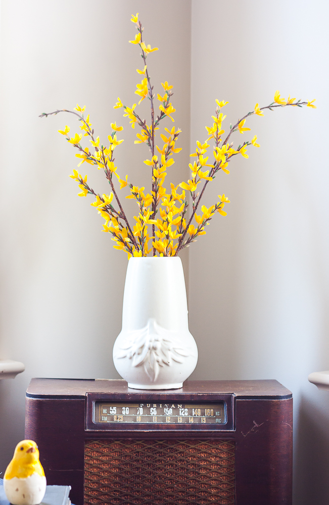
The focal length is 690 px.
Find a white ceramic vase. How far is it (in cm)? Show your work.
Position in the image: (154, 326)
Edges: (154, 256), (155, 389)
Span in the image = √((155 − 154)² + (389 − 256)²) = 133 px
True span ≈ 20.5 cm
Distance = focal length × true span ÷ span in the image = 690 × 20.5 ÷ 133 = 106.4 cm
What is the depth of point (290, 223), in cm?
122.2
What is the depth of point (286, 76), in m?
1.236
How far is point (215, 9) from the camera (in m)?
1.364
